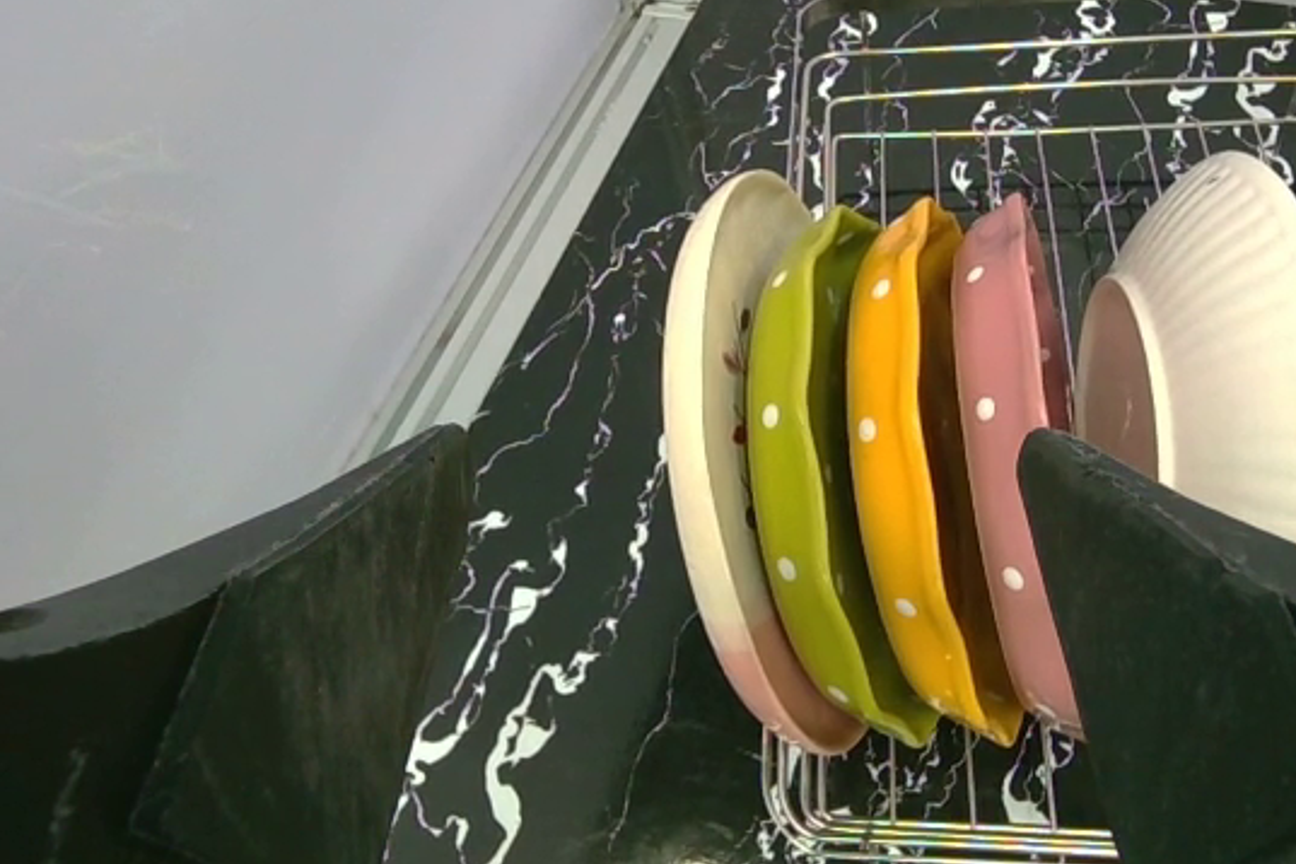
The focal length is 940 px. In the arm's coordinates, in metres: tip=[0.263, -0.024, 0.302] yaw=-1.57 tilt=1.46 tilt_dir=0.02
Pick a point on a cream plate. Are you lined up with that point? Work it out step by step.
Cream plate: pixel (713, 401)
Spot straight below the gripper: (821, 712)
Offset right in the picture ≈ -0.025 m
Offset up in the picture ≈ 0.066 m
Picture right, in the arm's axes = (cos(yaw), sin(yaw)) = (cos(-1.57), sin(-1.57)) = (0.001, -1.000)
Picture up, in the arm's axes = (-sin(yaw), cos(yaw)) = (1.000, 0.001)
Move = offset right * picture right + offset up * picture up = -0.025 * (0.001, -1.000) + 0.066 * (1.000, 0.001) = (0.066, 0.025) m
Target = tip + move = (0.263, -0.024) + (0.066, 0.025) = (0.329, 0.001) m
Length of the move = sqrt(0.066^2 + 0.025^2) = 0.071 m
Lined up (within 0.02 m)? 0.071 >= 0.02, so no
